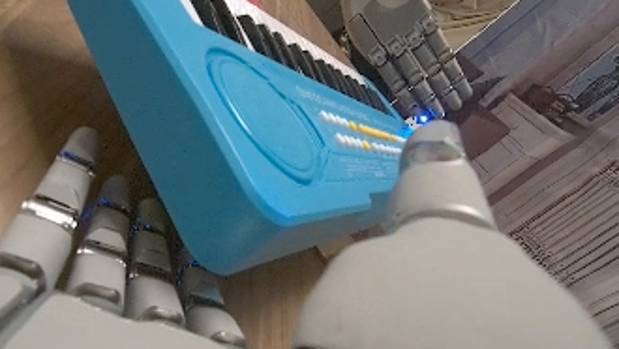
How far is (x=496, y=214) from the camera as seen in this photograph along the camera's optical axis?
0.84 meters

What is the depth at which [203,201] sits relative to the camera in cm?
13.2

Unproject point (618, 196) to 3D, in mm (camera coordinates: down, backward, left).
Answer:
(37, -724, -458)

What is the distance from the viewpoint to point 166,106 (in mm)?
139

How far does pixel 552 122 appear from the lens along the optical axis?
0.90 meters

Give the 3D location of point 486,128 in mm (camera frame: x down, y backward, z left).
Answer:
(-85, -1003, -372)

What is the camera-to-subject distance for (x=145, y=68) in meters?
0.14

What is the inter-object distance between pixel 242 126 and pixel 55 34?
0.14 metres

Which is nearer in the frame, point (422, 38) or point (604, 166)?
point (422, 38)

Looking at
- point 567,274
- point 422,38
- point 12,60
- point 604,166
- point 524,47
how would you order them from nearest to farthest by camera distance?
point 12,60 < point 422,38 < point 567,274 < point 604,166 < point 524,47

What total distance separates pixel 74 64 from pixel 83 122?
3.7 cm

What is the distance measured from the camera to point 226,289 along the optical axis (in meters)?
0.22

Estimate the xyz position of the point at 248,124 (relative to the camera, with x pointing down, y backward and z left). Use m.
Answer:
(-0.016, -0.148, 0.022)

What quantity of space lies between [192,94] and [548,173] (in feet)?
2.71

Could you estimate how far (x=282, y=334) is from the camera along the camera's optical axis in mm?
242

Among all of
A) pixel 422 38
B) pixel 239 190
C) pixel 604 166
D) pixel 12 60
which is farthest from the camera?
pixel 604 166

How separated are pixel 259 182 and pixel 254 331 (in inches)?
4.72

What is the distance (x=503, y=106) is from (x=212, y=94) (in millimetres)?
978

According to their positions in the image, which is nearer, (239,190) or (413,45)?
(239,190)

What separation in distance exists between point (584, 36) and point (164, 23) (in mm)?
1041

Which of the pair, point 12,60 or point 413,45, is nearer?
point 12,60

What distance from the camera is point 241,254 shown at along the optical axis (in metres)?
0.13

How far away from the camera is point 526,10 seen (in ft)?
3.81
